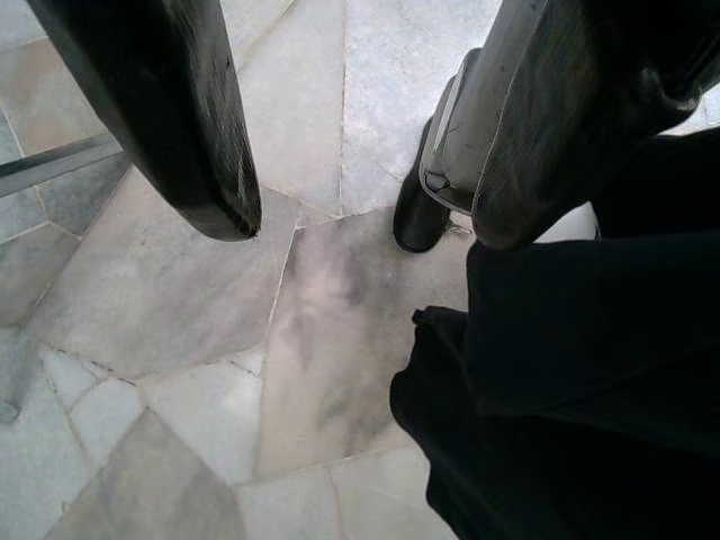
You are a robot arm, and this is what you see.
the spot at (261, 397) z-depth: 639 millimeters
distance camera to the spot at (185, 117): 61 millimeters
the spot at (223, 258) → the spot at (350, 135) length: 242 millimeters
depth to the spot at (350, 135): 605 millimeters
